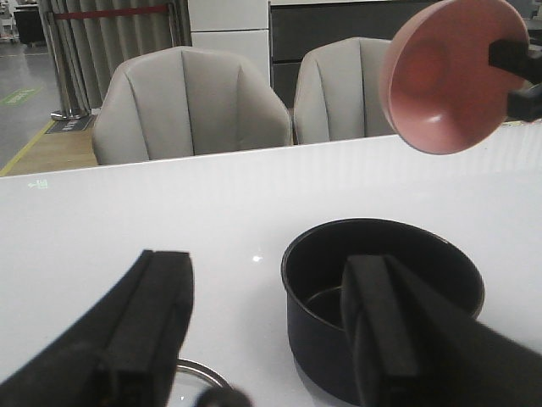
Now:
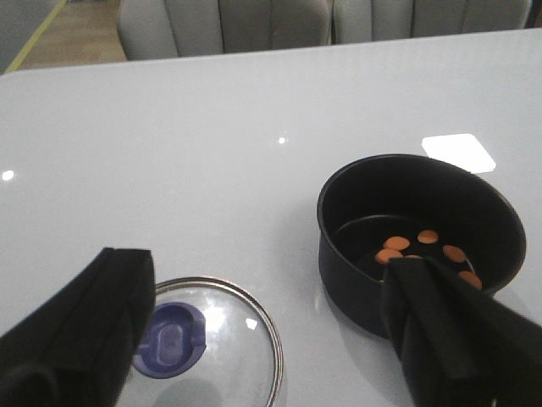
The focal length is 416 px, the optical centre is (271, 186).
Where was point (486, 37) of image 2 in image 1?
hidden
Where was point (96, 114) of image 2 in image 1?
[66, 211]
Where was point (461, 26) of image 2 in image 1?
hidden
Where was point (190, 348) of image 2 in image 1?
out of view
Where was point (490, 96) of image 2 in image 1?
[439, 179]
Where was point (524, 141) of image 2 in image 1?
[475, 214]
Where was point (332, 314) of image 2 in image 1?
[304, 385]
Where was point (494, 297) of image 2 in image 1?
hidden
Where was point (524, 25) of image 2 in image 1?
hidden
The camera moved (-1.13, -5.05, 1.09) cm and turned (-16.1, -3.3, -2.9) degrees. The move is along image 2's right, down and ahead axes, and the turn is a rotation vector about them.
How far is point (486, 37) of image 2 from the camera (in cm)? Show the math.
Match in image 1: hidden, so can't triangulate
Depth by eye ≈ 81.5 cm
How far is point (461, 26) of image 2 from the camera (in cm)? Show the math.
Match in image 1: hidden, so can't triangulate
Depth by eye ≈ 105.1 cm
